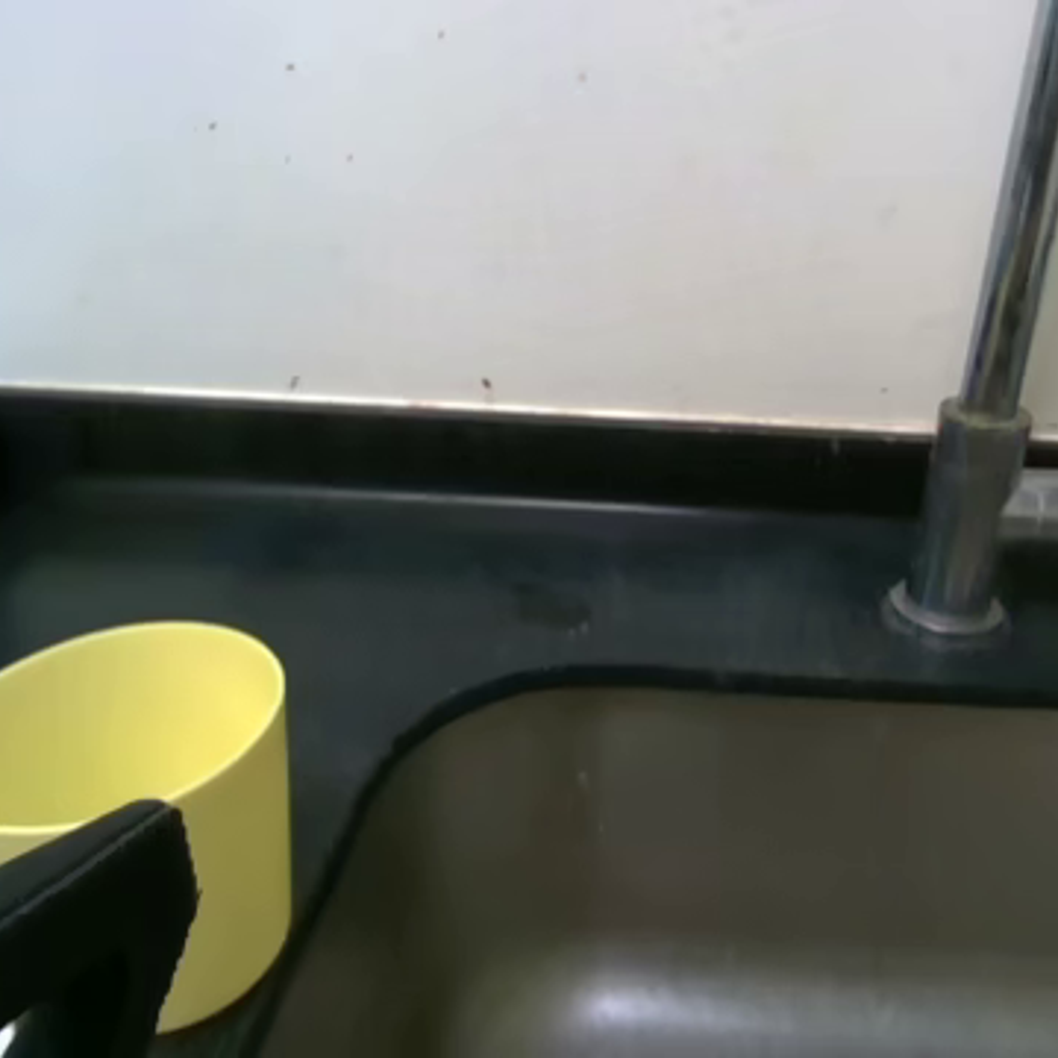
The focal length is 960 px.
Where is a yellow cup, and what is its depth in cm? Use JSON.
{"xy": [136, 715], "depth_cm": 25.3}
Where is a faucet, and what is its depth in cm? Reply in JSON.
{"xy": [991, 501], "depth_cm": 37.2}
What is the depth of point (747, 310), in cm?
46.1
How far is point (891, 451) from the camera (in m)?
0.47
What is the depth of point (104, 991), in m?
0.08
